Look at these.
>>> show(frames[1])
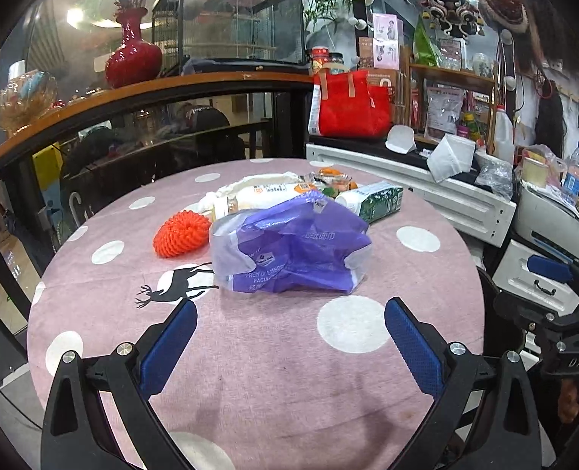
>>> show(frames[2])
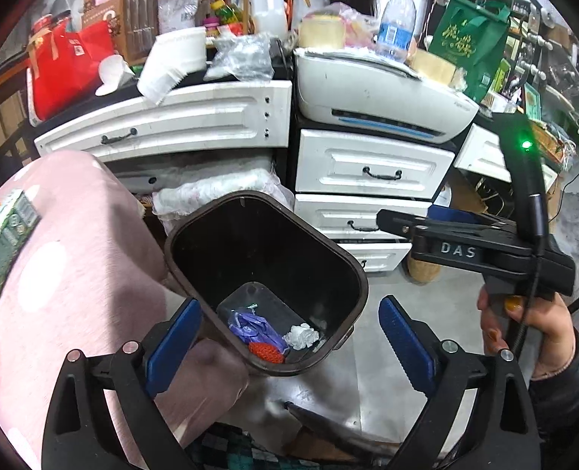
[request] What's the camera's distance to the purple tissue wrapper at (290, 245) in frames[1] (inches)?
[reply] 8.1 inches
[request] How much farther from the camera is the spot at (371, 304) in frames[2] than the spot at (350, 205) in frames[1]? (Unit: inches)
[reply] 21.4 inches
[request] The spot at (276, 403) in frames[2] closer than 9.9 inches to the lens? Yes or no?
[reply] no
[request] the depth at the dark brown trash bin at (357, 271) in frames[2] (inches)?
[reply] 12.7 inches
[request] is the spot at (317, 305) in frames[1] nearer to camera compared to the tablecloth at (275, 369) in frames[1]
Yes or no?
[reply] no
